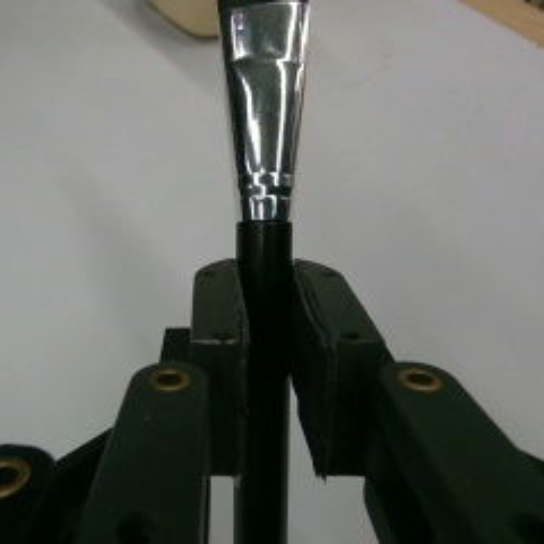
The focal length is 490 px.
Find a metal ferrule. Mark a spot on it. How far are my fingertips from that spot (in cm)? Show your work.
Where the fingertips would meet: pixel (260, 300), depth ~ 11.2 cm
Metal ferrule: pixel (264, 28), depth ~ 8.4 cm
Forward = object depth - fingertip depth = 8.4 - 11.2 = -2.8 cm
Right of the fingertips ~ -0.2 cm
Down from the fingertips ~ -4.8 cm
Straight-line distance = sqrt(forward**2 + right**2 + down**2) = sqrt((-2.8)**2 + (-0.2)**2 + (-4.8)**2) = 5.6 cm
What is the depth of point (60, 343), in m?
0.176
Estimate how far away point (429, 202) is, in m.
0.230
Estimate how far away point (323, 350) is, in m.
0.073
